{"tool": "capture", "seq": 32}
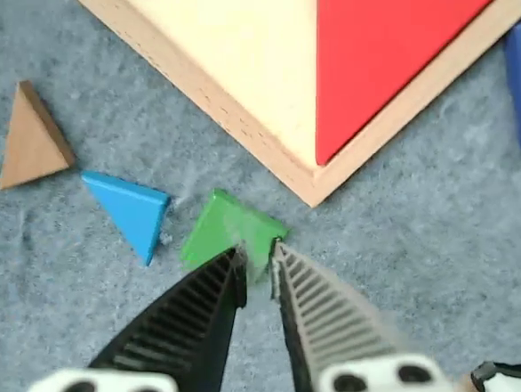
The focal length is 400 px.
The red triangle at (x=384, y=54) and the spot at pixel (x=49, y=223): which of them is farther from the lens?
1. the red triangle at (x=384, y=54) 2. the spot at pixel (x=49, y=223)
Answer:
2
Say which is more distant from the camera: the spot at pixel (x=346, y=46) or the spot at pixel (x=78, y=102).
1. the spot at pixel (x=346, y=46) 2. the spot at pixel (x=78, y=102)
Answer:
2
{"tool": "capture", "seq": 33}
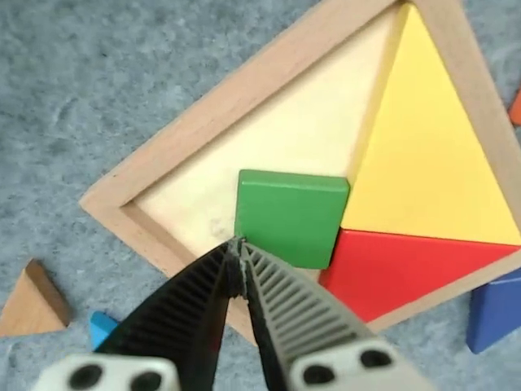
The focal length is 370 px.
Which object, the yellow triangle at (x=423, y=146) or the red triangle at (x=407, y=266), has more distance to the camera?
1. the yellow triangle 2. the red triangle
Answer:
2
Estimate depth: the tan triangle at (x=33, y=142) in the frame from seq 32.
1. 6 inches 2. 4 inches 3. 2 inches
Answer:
1
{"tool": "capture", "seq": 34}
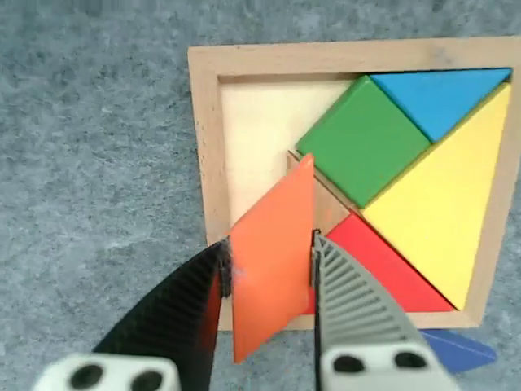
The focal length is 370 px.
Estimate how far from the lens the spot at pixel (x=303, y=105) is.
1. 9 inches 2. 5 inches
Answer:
2
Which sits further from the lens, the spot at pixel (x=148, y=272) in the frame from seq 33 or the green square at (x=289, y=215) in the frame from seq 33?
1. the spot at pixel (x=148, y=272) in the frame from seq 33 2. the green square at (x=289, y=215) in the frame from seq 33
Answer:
1
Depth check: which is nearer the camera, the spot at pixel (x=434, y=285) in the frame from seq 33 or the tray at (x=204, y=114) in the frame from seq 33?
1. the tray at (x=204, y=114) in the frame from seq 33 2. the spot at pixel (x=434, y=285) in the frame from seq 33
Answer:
1
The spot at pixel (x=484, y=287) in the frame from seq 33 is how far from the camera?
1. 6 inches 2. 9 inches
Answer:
1
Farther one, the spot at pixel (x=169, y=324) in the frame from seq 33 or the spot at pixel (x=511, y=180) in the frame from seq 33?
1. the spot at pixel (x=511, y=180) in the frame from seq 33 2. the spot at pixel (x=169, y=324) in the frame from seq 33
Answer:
1
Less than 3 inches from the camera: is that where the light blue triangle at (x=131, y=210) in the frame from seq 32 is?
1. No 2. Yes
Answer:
1
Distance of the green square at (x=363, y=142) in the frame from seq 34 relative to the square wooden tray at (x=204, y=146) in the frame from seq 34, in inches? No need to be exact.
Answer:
2 inches
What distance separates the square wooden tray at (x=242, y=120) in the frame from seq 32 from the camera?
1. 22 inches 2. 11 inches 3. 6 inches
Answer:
3
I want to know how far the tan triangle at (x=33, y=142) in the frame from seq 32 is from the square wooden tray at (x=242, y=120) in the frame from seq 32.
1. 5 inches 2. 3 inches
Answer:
2
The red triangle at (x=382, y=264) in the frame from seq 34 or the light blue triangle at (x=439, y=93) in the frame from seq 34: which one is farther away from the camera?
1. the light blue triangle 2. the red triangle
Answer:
2
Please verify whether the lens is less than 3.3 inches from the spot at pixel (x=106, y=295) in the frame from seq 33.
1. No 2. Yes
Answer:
1
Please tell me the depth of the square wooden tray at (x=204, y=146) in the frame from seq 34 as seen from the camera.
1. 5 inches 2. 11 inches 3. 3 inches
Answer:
1
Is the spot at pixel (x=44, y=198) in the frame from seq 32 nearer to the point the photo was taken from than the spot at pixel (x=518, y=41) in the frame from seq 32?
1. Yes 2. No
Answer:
2
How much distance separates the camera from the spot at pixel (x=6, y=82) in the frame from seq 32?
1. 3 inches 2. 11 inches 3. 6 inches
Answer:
3
